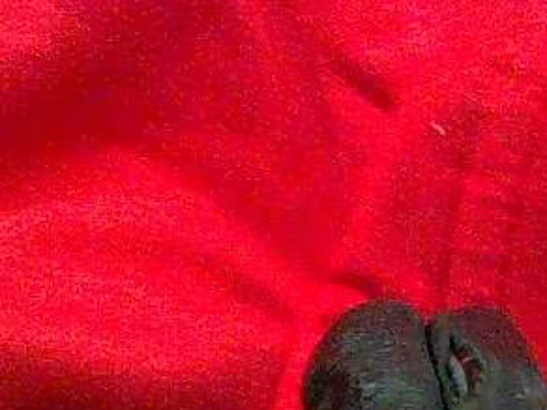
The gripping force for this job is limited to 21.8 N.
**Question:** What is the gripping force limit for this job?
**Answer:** The gripping force is limited to 21.8 N.

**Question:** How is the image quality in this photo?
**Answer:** Grainy and slightly soft

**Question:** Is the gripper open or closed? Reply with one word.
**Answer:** Closed

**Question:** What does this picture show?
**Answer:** Two dark, rounded gripper fingertips are at the bottom right, in front of a wrinkled, bright red cloth that fills the view.

**Question:** How far apart are point (413, 251) and the fabric at pixel (135, 117) in real space, point to point?
**Answer:** 4.0 cm

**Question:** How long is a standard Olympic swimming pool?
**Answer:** A standard Olympic swimming pool is 50 metres long.

